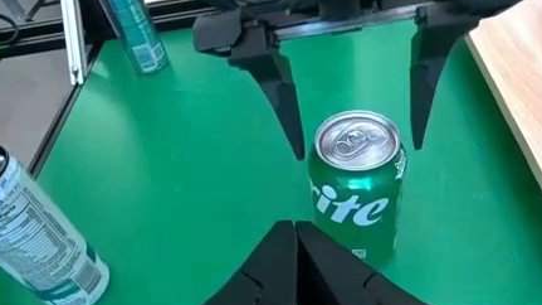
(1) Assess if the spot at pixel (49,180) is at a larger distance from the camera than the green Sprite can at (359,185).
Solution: Yes.
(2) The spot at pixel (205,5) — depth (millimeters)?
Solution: 670
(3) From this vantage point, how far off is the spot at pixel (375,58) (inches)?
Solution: 20.7
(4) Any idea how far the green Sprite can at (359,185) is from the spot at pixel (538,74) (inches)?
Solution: 10.1
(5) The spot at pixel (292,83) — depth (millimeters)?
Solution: 272
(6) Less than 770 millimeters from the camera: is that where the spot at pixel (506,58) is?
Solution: Yes.
